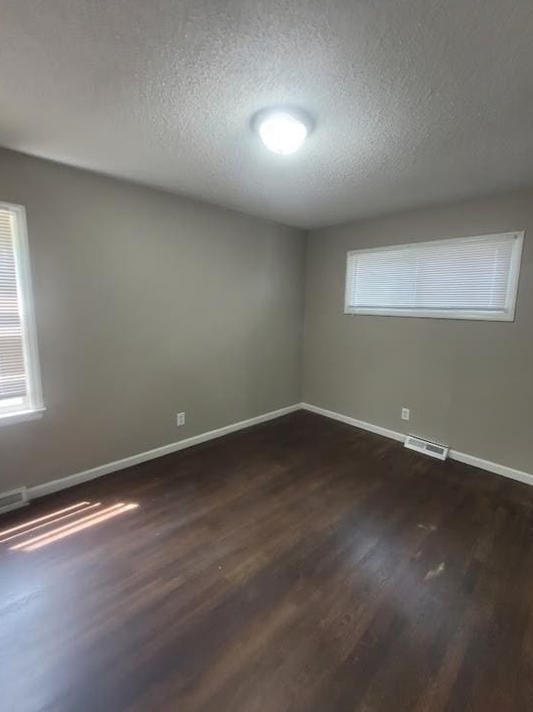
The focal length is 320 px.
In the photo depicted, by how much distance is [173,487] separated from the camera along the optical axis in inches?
102

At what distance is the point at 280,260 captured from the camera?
3.93 metres

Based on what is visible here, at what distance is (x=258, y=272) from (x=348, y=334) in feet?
4.31

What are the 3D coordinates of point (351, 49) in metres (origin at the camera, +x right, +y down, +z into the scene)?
(0.32, -1.15, 1.18)

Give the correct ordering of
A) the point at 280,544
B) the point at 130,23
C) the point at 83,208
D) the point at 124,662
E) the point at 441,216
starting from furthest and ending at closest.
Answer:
the point at 441,216 > the point at 83,208 > the point at 280,544 > the point at 124,662 > the point at 130,23

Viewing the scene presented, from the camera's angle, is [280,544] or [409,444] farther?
[409,444]

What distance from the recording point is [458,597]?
1.65 meters

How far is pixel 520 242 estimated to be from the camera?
2.59m

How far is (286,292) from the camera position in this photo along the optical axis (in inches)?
161

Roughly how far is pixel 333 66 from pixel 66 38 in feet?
3.29

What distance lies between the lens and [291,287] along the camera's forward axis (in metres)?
4.13

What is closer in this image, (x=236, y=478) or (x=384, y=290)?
(x=236, y=478)

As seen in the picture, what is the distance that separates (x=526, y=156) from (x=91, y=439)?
12.2 ft

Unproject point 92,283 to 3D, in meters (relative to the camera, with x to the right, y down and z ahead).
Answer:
(-1.35, -0.57, 2.53)

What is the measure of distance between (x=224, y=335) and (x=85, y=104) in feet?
7.20

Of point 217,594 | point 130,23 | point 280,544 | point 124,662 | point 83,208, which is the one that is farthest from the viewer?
point 83,208

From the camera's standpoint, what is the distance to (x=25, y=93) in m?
1.50

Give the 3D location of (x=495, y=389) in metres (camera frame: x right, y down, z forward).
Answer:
(2.05, 0.30, 2.80)

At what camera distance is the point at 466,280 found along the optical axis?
291 centimetres

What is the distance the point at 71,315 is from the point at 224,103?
5.94 ft

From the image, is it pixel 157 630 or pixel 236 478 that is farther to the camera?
pixel 236 478

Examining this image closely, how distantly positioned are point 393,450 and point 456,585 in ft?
5.27

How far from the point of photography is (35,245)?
88.3 inches
